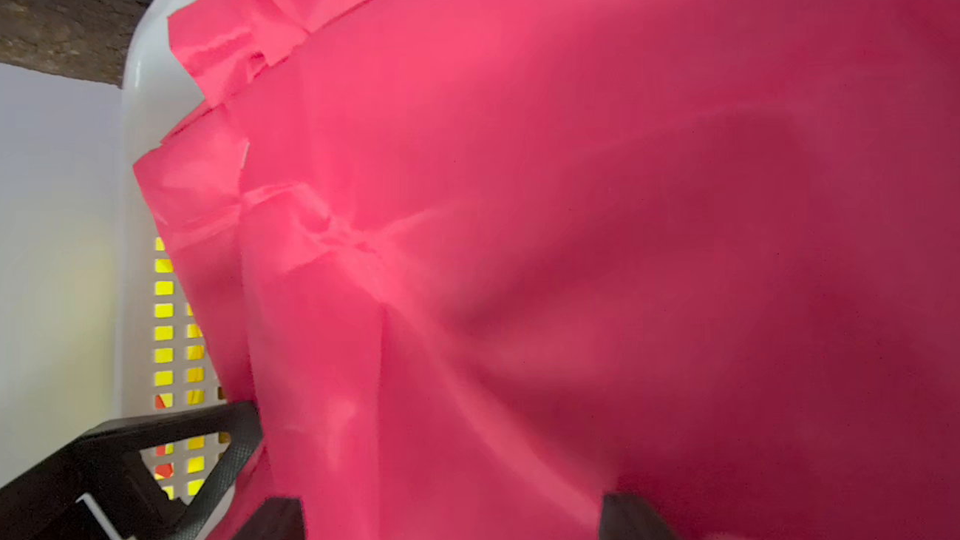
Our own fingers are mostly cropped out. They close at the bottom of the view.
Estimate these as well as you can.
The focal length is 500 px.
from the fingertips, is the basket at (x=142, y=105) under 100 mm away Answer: no
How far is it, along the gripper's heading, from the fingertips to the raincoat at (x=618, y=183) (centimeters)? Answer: Still 2.6 cm.
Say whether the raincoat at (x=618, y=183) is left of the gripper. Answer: no
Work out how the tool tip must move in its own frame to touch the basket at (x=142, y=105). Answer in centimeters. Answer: It's 14.4 cm left, 3.5 cm up and 18.5 cm forward in the gripper's frame.
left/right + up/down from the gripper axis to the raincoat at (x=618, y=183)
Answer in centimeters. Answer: Go 3.2 cm right and 5.6 cm up.
